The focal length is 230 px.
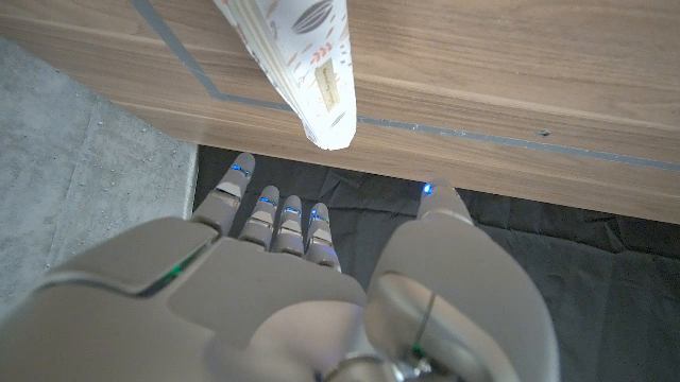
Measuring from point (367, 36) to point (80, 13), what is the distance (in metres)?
0.264

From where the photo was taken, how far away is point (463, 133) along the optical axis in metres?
0.312

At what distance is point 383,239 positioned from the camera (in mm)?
649

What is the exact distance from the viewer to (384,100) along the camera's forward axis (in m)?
0.268

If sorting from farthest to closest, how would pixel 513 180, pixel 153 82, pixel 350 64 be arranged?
pixel 513 180
pixel 153 82
pixel 350 64

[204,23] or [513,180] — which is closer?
[204,23]

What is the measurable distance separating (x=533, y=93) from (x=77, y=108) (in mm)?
604

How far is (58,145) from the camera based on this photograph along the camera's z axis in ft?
1.146

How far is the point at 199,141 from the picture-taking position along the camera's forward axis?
0.557 meters

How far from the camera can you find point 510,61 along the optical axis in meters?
0.189

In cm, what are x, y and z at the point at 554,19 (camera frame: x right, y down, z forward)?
(14.1, -10.6, 15.3)

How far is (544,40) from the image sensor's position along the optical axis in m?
0.168

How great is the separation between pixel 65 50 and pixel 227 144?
0.279 meters

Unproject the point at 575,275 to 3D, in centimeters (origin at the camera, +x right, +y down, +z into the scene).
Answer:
(65.4, 19.8, 64.2)

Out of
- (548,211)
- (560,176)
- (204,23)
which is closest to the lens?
(204,23)

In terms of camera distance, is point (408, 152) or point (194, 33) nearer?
point (194, 33)

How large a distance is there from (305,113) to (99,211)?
47.9cm

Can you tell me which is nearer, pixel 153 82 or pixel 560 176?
pixel 153 82

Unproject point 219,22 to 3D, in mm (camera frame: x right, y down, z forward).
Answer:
(-99, -137, 201)

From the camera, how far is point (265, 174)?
26.03 inches

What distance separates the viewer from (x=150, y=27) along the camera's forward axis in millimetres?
218

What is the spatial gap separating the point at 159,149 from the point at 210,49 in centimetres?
41.5

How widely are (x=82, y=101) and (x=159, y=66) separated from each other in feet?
0.694
